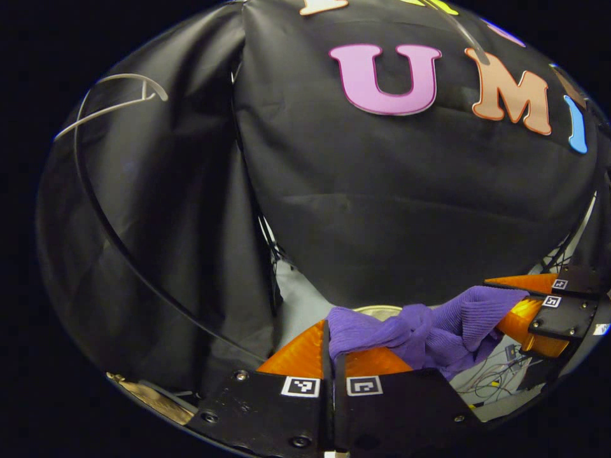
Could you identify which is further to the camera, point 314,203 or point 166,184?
point 314,203

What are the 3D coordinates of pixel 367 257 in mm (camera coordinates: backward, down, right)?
(-653, 111, 207)

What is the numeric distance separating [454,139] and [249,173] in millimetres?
614

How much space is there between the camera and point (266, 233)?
0.711 m

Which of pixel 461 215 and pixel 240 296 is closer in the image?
pixel 461 215

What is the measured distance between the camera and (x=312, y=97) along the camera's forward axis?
44.2cm

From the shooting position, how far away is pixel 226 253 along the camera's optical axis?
0.561 metres

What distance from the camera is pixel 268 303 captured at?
2.145ft

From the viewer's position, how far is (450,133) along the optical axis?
1.214ft

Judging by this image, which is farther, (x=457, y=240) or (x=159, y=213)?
(x=457, y=240)

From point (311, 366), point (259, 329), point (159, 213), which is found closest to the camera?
point (311, 366)

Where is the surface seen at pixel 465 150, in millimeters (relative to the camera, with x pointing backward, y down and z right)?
(-374, -242, 410)

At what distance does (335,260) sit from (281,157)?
42.8 centimetres

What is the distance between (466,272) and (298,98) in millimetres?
860

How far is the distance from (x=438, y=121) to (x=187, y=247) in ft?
2.411

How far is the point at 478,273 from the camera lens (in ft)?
1.784

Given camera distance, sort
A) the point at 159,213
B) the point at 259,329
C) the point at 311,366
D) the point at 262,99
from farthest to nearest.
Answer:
the point at 259,329, the point at 262,99, the point at 159,213, the point at 311,366

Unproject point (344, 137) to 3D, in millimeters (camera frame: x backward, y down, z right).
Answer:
(-483, -276, 95)

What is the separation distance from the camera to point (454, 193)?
44.5 centimetres

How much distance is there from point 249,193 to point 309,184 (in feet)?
0.659

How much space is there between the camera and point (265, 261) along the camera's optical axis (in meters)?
0.681

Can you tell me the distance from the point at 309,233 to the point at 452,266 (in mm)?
530

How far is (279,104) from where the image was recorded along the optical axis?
47.6 centimetres
